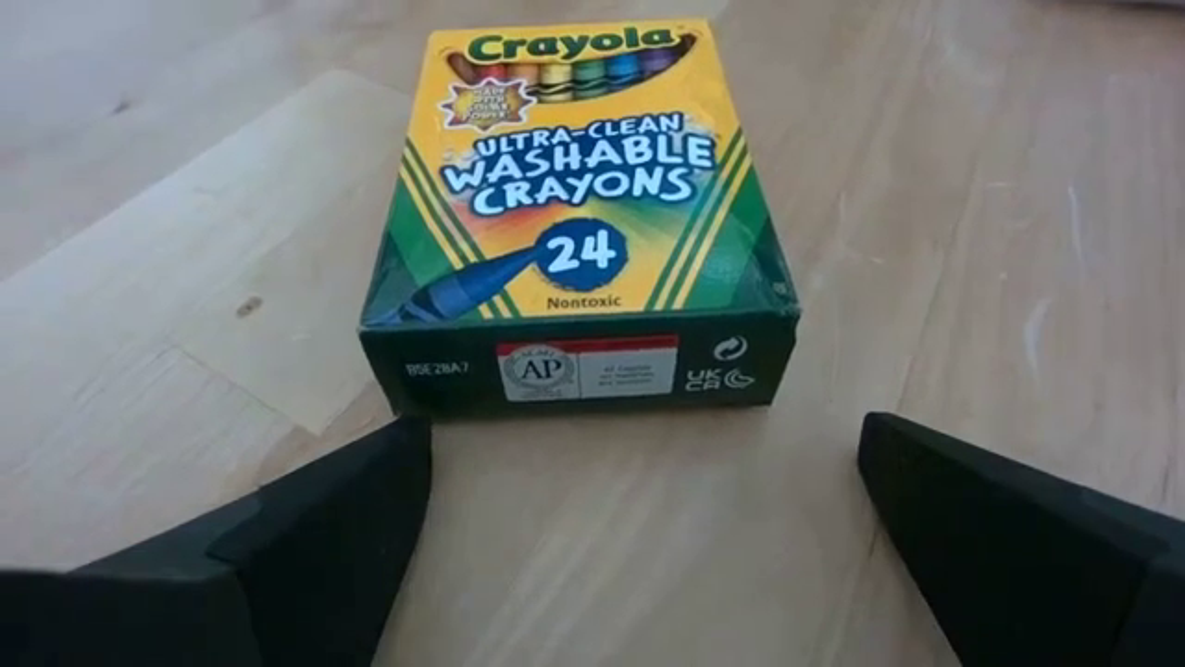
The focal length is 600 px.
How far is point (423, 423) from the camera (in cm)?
10.3
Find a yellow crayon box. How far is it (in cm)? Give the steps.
Pixel: (578, 206)
Opposite edges: (385, 225), (766, 211)
Size in the image = √((766 − 385)² + (225 − 211)²) = 381 px
True size ≈ 6.9 cm
Depth = focal length × true size ÷ size in the image = 600 × 6.9 ÷ 381 = 10.9 cm
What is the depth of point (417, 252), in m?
0.103
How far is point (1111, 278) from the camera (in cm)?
13.9
